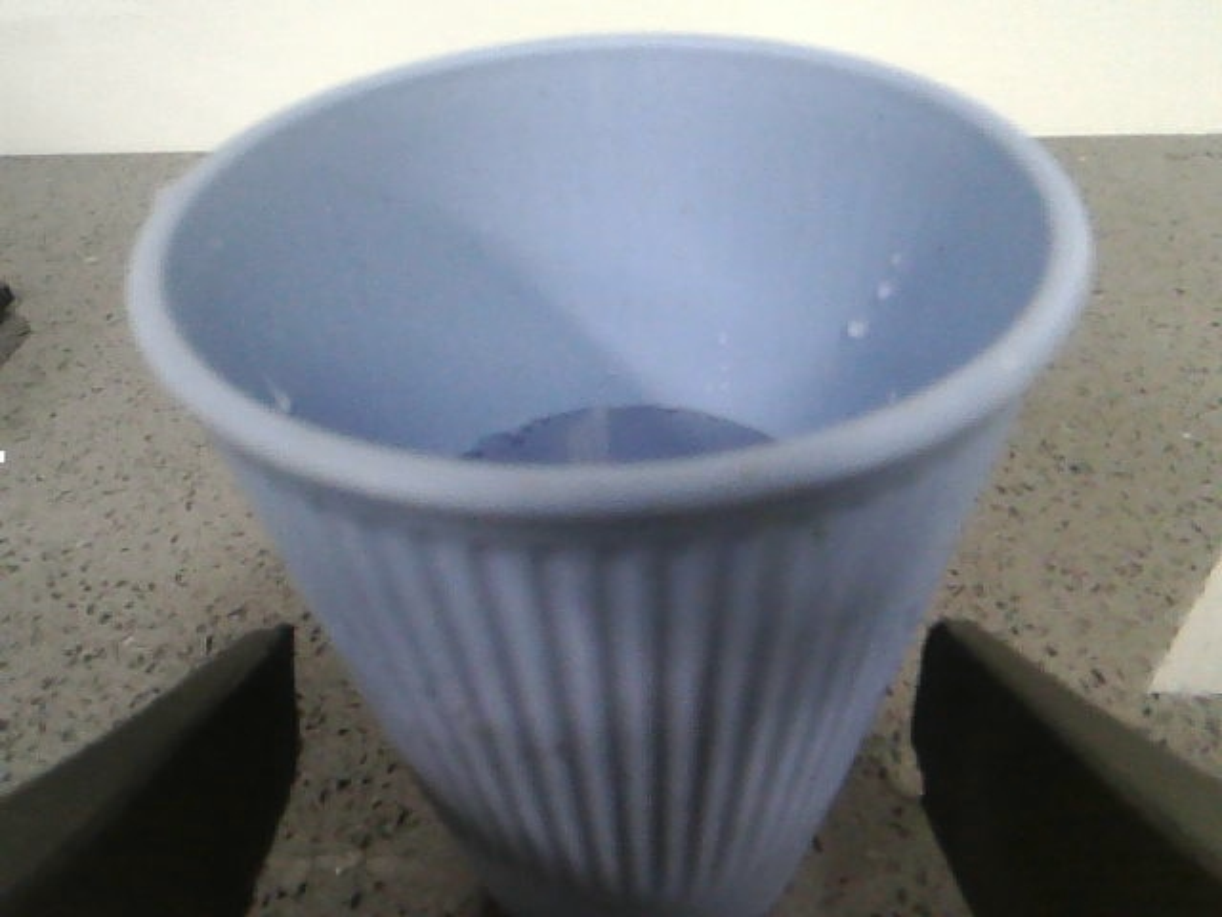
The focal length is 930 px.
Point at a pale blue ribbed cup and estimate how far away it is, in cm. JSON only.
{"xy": [625, 667], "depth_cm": 7.0}
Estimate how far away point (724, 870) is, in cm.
10.7
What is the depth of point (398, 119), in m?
0.11
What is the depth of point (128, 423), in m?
0.24
